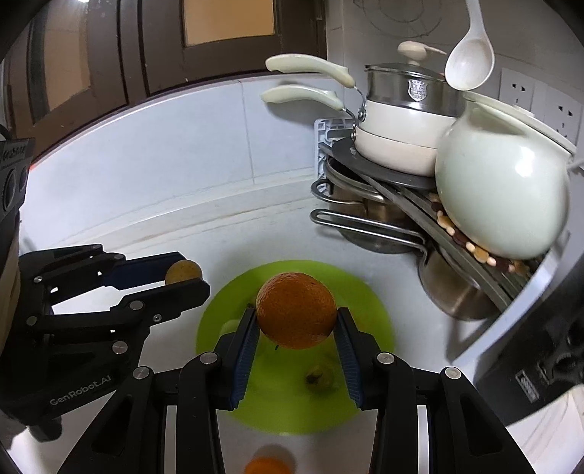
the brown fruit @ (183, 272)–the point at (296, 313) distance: 80 millimetres
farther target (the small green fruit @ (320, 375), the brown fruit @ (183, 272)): the small green fruit
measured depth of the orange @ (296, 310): 95 millimetres
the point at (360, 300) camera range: 269 millimetres
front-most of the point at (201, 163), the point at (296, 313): the point at (296, 313)
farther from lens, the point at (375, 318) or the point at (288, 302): the point at (375, 318)
